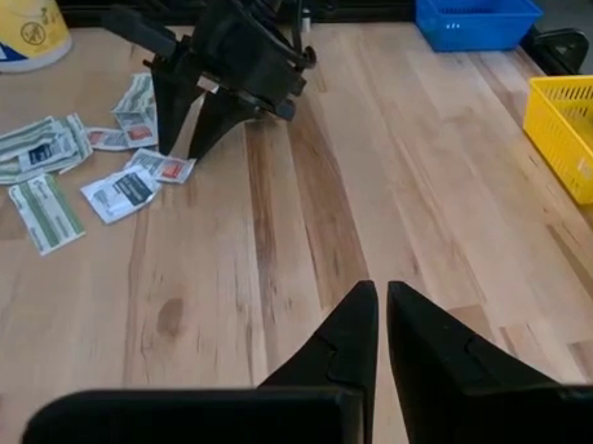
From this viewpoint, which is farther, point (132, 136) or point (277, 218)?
point (132, 136)

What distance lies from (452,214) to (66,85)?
44.1 centimetres

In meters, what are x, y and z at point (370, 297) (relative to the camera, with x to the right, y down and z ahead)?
(0.017, 0.017, 0.092)

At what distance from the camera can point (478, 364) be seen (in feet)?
0.197

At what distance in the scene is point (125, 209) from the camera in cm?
37.9

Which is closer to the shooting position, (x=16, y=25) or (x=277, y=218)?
(x=277, y=218)

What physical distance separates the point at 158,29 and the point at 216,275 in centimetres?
19.6

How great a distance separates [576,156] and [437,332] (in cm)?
38.6

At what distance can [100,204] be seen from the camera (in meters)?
0.382

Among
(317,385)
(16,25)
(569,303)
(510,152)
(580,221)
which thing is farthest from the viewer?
(16,25)

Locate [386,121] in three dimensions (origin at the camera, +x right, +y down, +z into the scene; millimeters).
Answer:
(103, -113, 462)

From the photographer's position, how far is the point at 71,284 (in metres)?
0.334

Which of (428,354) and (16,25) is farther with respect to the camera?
(16,25)

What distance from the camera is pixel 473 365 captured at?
6.0 centimetres

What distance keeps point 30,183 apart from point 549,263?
46.0 cm

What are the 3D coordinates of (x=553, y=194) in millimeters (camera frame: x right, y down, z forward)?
(257, -28, 390)

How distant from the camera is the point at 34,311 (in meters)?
0.319

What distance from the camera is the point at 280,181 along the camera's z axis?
40.3 centimetres

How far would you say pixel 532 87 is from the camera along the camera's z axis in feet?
1.365

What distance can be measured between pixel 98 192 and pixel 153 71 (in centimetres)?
11.8

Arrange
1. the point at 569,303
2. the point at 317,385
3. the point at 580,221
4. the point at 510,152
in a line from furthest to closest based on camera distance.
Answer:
the point at 510,152, the point at 580,221, the point at 569,303, the point at 317,385

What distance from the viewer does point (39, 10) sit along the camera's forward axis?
0.483 meters

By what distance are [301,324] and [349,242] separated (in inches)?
3.38
